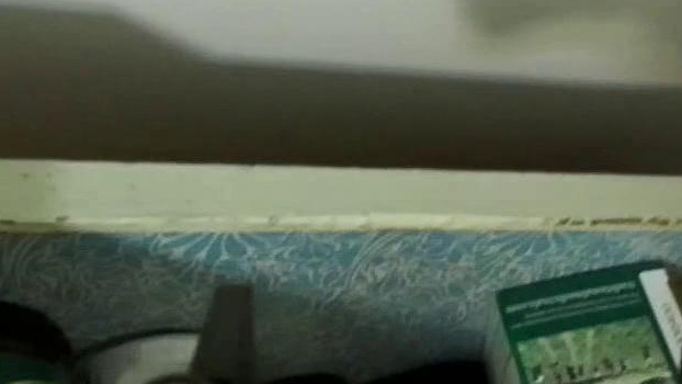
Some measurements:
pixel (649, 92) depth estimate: 15.8 inches
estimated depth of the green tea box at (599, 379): 11.8 inches
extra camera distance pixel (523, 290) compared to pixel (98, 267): 2.8 inches
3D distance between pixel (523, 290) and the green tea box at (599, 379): 1.7 inches
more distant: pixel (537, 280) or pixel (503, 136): Pixel (503, 136)
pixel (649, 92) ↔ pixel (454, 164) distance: 3.9 inches
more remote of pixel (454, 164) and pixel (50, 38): Pixel (454, 164)
